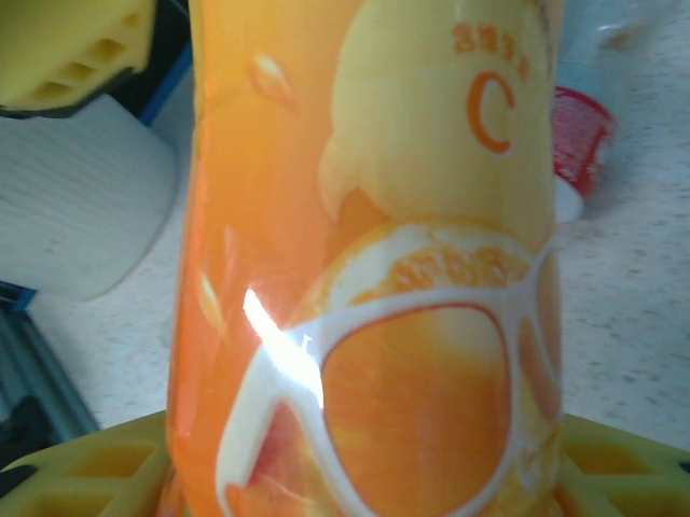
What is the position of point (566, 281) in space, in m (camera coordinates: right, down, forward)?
(0.119, 0.010, 0.227)

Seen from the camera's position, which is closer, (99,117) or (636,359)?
(636,359)

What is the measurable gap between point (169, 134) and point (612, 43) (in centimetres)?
48.6

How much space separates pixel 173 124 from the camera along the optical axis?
0.55 metres

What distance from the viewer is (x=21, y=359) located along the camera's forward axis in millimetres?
500

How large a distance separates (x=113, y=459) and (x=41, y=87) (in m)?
0.11

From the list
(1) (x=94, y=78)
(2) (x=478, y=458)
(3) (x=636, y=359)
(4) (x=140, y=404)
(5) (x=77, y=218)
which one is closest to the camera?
(2) (x=478, y=458)

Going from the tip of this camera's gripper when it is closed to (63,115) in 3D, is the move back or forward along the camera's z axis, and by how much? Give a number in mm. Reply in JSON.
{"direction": "forward", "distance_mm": 45}

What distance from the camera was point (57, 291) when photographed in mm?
444

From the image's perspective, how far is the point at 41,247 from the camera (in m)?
0.38

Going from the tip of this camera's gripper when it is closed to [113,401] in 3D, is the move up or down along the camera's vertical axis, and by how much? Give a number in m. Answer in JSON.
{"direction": "down", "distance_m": 0.091}

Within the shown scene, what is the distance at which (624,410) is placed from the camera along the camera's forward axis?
19.1 cm

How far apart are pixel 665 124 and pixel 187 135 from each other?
47.7cm

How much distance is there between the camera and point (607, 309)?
0.694 feet

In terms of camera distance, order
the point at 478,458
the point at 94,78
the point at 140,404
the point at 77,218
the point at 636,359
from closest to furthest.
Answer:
the point at 478,458
the point at 94,78
the point at 636,359
the point at 140,404
the point at 77,218

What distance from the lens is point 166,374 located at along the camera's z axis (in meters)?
0.36

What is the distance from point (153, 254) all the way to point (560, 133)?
1.299 ft

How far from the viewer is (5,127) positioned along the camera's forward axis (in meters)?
0.32

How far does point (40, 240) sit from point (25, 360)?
0.21 metres

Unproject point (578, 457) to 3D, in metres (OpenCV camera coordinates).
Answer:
(0.036, 0.030, 0.064)

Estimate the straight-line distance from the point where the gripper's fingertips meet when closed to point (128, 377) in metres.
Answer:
0.36

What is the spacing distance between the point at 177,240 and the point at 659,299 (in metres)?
0.40

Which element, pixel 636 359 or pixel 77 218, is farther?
pixel 77 218

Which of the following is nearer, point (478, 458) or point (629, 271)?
point (478, 458)

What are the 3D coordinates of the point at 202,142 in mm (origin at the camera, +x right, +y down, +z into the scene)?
(-22, -18, 64)

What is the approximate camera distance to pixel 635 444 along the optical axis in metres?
0.06

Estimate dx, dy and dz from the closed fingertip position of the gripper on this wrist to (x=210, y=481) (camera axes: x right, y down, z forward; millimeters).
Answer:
(-20, -5, -36)
